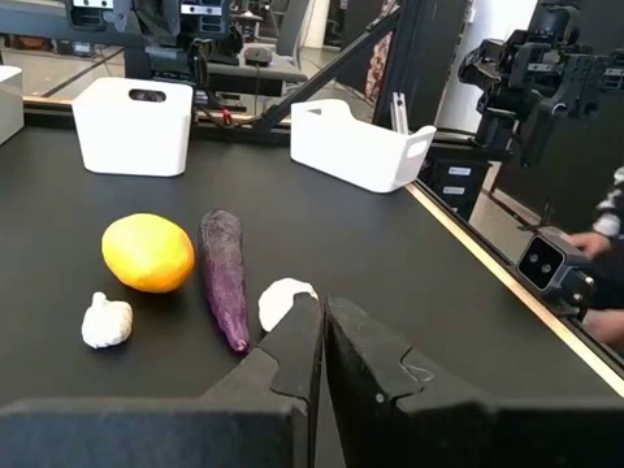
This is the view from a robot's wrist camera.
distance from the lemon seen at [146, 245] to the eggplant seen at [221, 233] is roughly 0.073 m
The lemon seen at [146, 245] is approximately 0.068 m in width.
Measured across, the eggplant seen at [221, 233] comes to 0.031 m.
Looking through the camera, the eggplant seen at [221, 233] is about 0.364 m away.
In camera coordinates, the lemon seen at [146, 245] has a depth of 0.309 m.
